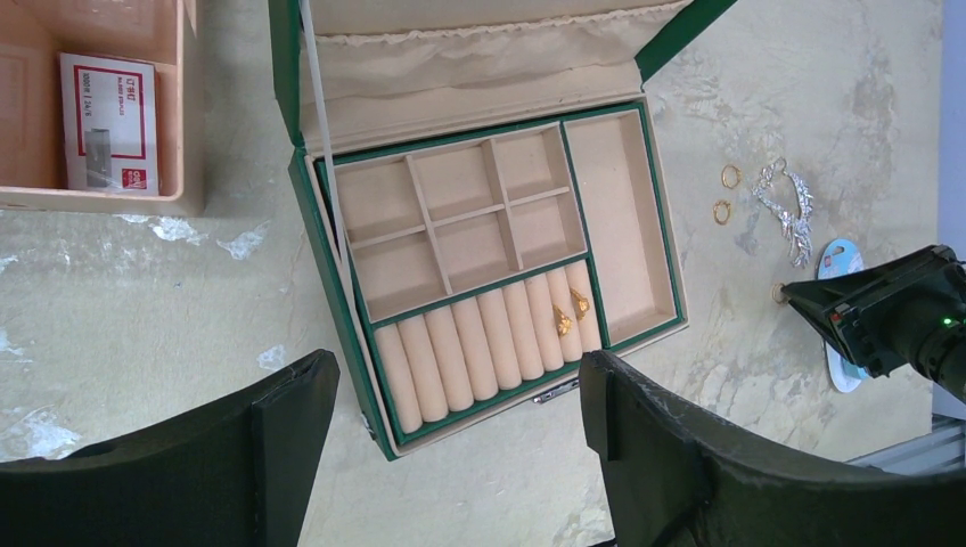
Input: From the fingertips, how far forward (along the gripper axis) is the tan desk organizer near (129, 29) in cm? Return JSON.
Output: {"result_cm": 15.5}
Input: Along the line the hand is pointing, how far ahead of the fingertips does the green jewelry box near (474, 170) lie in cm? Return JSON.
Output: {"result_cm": 16.3}
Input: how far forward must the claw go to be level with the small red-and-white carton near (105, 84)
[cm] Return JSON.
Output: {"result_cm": 14.6}
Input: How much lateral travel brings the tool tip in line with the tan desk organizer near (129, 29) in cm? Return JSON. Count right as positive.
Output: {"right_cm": -16.0}
